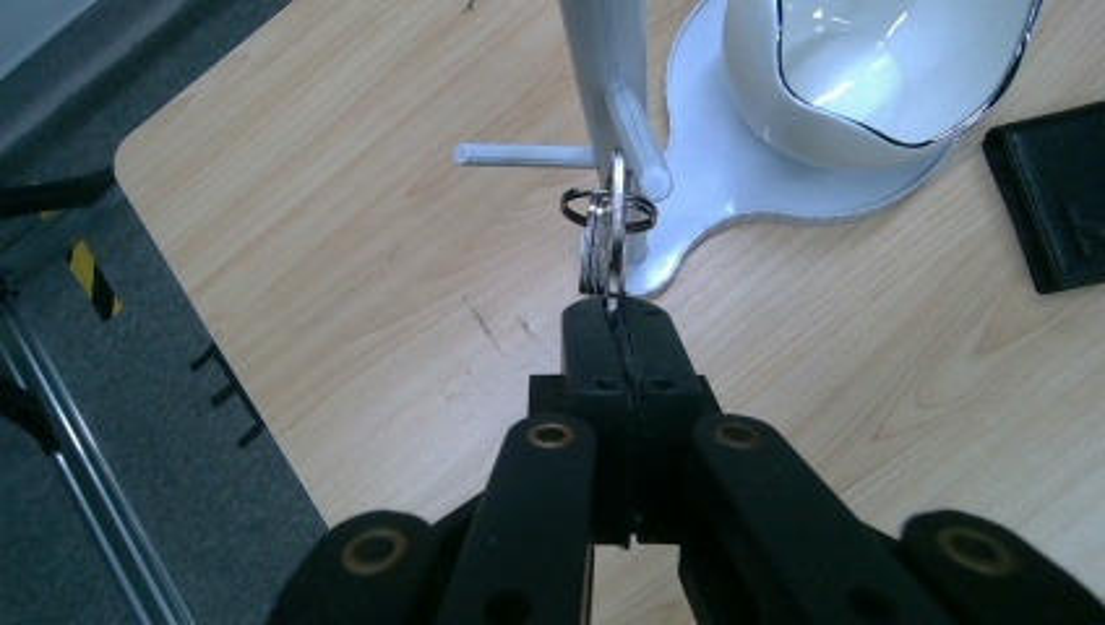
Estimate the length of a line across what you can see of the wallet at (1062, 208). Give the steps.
Physical size ≈ 9.3 cm
Opposite edges: (1041, 115), (1081, 285)
Size in the image = √((1081 - 1041)² + (285 - 115)²) = 175 px
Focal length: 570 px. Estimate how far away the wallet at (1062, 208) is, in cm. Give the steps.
Distance from the camera = focal length × physical size / size in the image = 570 × 9.3 / 175 = 30.3 cm
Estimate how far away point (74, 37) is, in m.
1.16
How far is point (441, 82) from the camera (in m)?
0.38
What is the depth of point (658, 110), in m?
0.35
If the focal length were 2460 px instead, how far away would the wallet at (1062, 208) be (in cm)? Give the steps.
Distance from the camera = focal length × physical size / size in the image = 2460 × 9.3 / 175 = 130.7 cm
